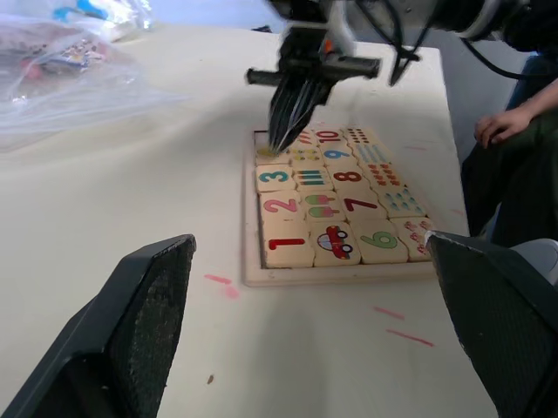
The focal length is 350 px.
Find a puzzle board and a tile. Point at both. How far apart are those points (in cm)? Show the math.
Puzzle board: pixel (334, 215), depth ~ 22.7 cm
Tile: pixel (332, 239), depth ~ 20.7 cm
Offset across the image ~ 1.4 cm
Depth offset = 22.7 - 20.7 = 2.0 cm
Total distance = sqrt(offset across the image**2 + depth offset**2) = sqrt(1.4**2 + 2.0**2) = 2.4 cm
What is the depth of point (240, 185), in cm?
25.8
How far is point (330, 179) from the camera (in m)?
0.264
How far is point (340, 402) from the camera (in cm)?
13.5
